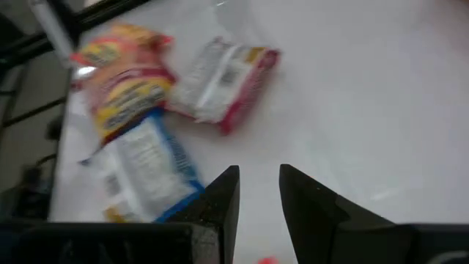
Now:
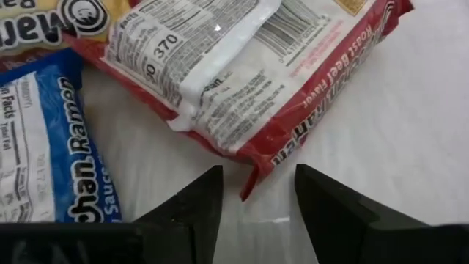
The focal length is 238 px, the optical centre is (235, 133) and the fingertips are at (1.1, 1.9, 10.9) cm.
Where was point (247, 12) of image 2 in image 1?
[212, 76]
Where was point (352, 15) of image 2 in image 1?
[251, 65]
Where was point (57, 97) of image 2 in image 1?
[159, 126]
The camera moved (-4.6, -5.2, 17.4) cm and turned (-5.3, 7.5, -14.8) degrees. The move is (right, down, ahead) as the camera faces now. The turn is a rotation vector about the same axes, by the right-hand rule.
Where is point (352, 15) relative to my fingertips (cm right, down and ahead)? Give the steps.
Same point in image 1: (251, 65)
Lens distortion: small
Without the rotation = (251, 65) rotated by (5.3, -7.5, 14.8) degrees = (240, 44)
Shift in x = 240 - 352 = -112 px
Pixels from centre = 240 - 235 = 5 px
Depth = (focal length * move right - pixels from centre * move ahead) / shift = (238 * (-4.6) - 5 * 17.4) / (-112) = (-1094.8 - 87) / (-112) = -1181.8 / (-112) = 10.6 cm
Right of the camera = (x - centre x) * depth / focal length = (352 - 235) * 10.6 / 238 = 5.2 cm
Down from the camera = (y - centre y) * depth / focal length = (15 - 133) * 10.6 / 238 = -5.3 cm
Offset = (right, down, depth) - fingertips = (5.2, -5.3, 10.6) - (1.1, 1.9, 10.9) = (4.1, -7.2, -0.3) cm
Is that point where the fingertips would close? no
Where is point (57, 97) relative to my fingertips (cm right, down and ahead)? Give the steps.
Same point in image 1: (159, 126)
Lens distortion: small
Without the rotation = (159, 126) rotated by (5.3, -7.5, 14.8) degrees = (130, 78)
Shift in x = 130 - 57 = 73 px
Pixels from centre = 130 - 235 = -105 px
Depth = (focal length * move right - pixels from centre * move ahead) / shift = (238 * (-4.6) - (-105) * 17.4) / 73 = (-1094.8 - (-1827)) / 73 = 732.2 / 73 = 10.0 cm
Right of the camera = (x - centre x) * depth / focal length = (57 - 235) * 10.0 / 238 = -7.5 cm
Down from the camera = (y - centre y) * depth / focal length = (97 - 133) * 10.0 / 238 = -1.5 cm
Offset = (right, down, depth) - fingertips = (-7.5, -1.5, 10.0) - (1.1, 1.9, 10.9) = (-8.6, -3.4, -0.9) cm
Is that point where the fingertips would close? no
